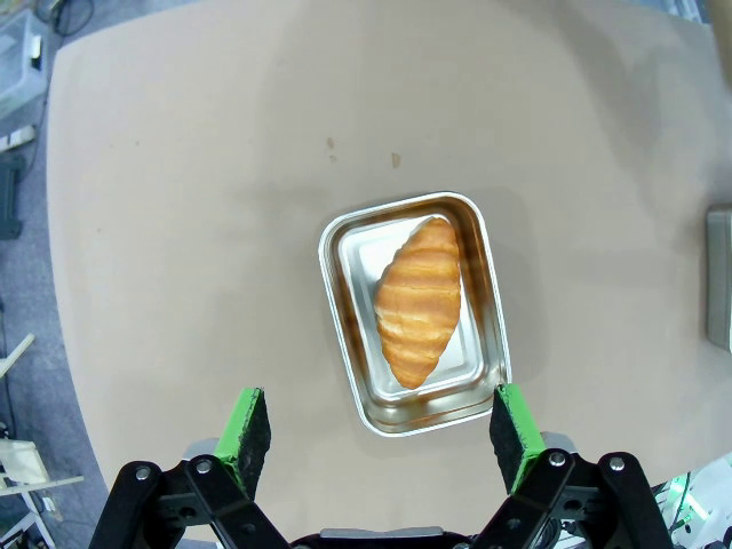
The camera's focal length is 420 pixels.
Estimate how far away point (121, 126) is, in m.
0.341
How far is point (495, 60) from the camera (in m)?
0.332
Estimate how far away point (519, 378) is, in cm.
37.3
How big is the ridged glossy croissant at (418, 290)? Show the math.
Actual size ~ 13.1 cm
Opposite edges: (418, 230), (418, 386)
Size in pixels = 386 - 230 = 156 px
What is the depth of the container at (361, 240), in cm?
37.4
